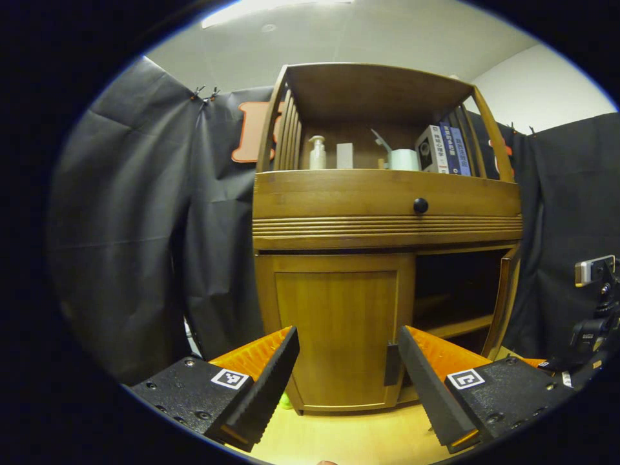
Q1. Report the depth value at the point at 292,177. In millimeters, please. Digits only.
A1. 320

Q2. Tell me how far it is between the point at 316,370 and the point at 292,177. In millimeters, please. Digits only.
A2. 415

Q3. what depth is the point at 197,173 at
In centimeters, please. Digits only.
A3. 64.8

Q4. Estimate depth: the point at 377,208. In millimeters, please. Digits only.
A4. 306

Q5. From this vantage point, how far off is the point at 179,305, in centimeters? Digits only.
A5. 53.5

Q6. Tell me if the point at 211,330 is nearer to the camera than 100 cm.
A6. yes

